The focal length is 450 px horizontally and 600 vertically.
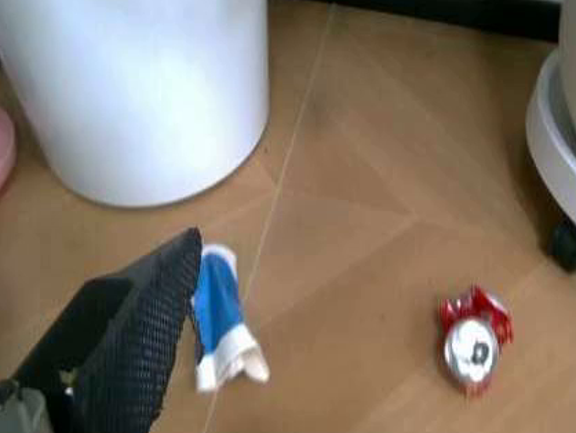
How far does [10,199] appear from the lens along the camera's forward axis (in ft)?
2.181

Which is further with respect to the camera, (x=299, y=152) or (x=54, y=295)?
(x=299, y=152)

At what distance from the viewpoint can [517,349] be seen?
49.8 cm

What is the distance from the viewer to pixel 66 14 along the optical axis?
1.625ft

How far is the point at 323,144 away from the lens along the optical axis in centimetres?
70.8

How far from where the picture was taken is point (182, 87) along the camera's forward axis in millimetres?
562

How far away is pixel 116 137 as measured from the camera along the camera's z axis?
1.908 ft

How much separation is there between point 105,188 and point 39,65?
137 millimetres

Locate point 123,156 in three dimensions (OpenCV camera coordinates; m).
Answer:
(-0.208, -0.057, 0.598)

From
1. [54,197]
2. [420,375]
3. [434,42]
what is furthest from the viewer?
[434,42]

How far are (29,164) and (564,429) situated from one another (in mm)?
765

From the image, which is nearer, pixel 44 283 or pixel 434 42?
pixel 44 283

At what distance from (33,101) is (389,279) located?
18.95 inches

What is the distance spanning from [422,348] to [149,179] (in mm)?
392

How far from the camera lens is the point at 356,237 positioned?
0.603 metres

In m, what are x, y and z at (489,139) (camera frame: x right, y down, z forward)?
(0.335, -0.096, 0.700)

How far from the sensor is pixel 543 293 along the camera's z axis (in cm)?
53.9

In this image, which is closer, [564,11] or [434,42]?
[564,11]

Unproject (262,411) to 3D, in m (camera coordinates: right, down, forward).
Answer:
(-0.026, 0.158, 0.480)

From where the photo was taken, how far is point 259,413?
1.570 ft

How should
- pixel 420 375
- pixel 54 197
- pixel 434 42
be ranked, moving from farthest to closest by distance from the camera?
1. pixel 434 42
2. pixel 54 197
3. pixel 420 375

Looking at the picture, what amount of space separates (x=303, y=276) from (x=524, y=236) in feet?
1.038

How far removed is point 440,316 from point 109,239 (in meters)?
0.439
